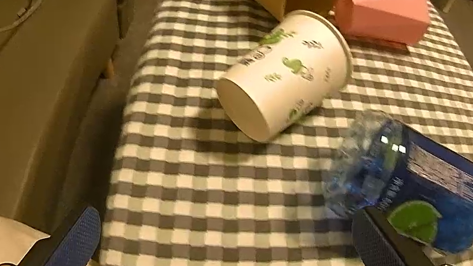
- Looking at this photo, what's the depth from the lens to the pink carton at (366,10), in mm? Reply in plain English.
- The z-distance from the camera to the pink carton at (366,10) is 265 mm.
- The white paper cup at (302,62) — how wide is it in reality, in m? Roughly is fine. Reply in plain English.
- To fit around the white paper cup at (302,62), the fingers should spread 0.06 m.
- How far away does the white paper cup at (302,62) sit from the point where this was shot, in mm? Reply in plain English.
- From where the picture was taken, the white paper cup at (302,62) is about 189 mm away.
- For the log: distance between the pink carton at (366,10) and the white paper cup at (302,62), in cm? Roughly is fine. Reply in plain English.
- The segment joining the pink carton at (366,10) and the white paper cup at (302,62) has a length of 14 cm.
